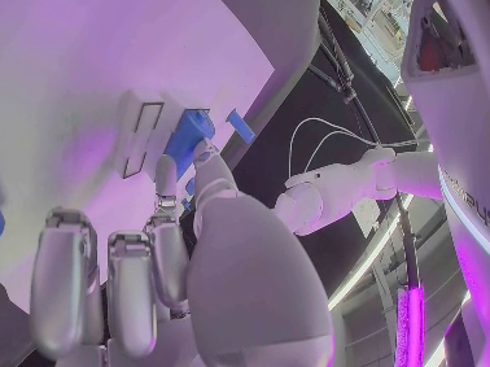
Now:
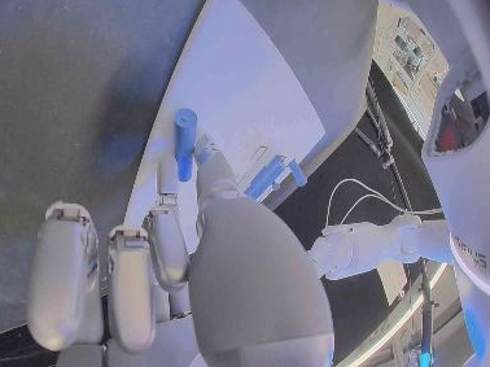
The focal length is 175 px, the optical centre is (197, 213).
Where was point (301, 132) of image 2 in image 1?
[235, 70]
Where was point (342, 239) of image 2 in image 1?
[309, 188]
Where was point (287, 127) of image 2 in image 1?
[204, 64]
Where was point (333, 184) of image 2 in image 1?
[292, 127]
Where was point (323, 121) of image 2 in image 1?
[268, 52]
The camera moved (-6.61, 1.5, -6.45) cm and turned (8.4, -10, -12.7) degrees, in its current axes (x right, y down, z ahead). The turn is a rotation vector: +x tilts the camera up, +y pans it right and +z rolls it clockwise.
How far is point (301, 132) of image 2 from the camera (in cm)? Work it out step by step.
Same point in image 1: (235, 70)
Lens distortion: too large to triangulate
Estimated depth: about 22.9 cm
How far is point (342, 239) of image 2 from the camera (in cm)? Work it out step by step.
Same point in image 1: (309, 188)
Lens distortion: too large to triangulate
Estimated depth: about 33.8 cm
